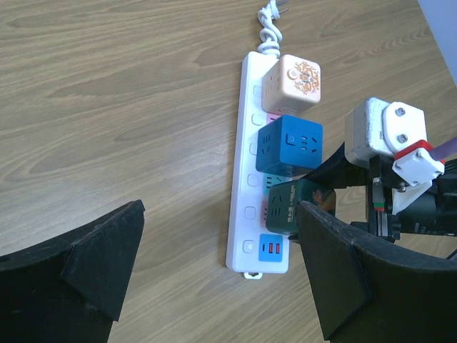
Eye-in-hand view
Is the blue cube plug @ (x=289, y=143) less than 20 centimeters in width? True or false? true
From the beige cube plug @ (x=290, y=85), which vertical direction in the image leads to the white power strip? Say up or down. down
Tell me the move, in the camera's own directions (left/right, up/down, forward/back), that brings the blue cube plug @ (x=289, y=143) to where the beige cube plug @ (x=290, y=85) is. [cm] right 0.6, up 7.2 and forward 1.9
